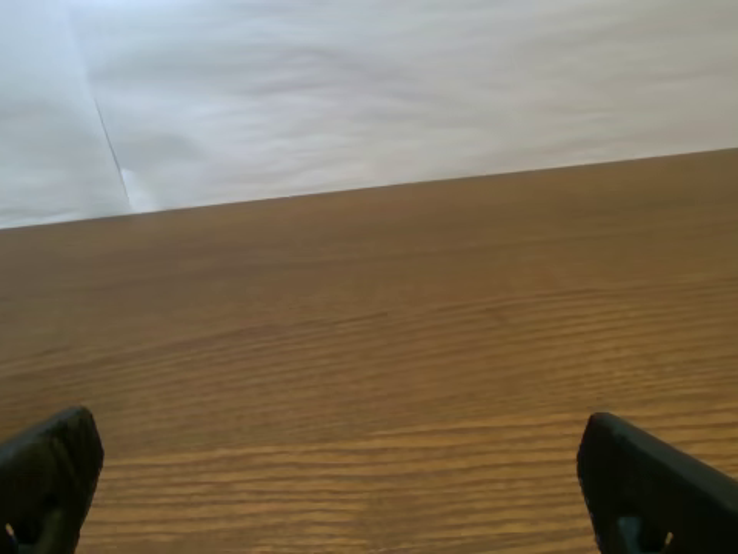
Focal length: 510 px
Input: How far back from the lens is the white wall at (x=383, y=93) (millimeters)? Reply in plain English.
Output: I'd say 577 mm.
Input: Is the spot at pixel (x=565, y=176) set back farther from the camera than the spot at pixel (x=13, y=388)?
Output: Yes.
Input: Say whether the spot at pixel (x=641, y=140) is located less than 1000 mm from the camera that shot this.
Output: Yes.
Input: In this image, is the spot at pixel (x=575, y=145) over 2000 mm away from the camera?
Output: No.
